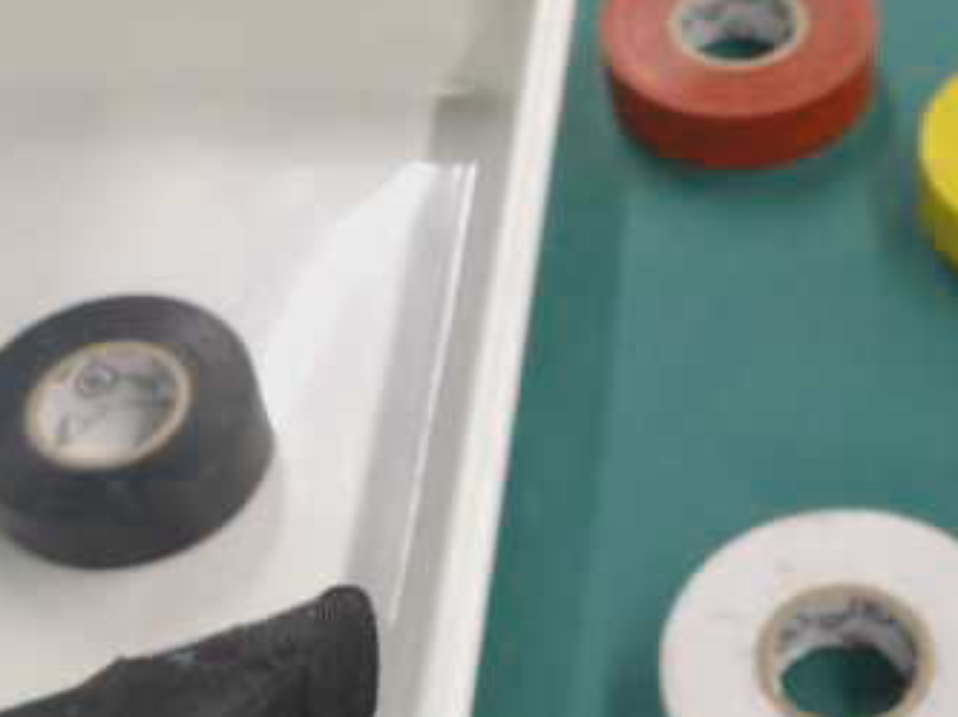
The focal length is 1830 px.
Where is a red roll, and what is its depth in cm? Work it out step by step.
Pixel: (740, 38)
Edge pixels: (605, 48), (873, 48)
Span in pixels = 873 - 605 = 268 px
Real span ≈ 7.0 cm
Distance from the camera = focal length × real span / span in pixels = 1830 × 7.0 / 268 = 47.8 cm
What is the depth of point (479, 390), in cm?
39.4
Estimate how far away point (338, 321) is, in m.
0.459
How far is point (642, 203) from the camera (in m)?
0.479
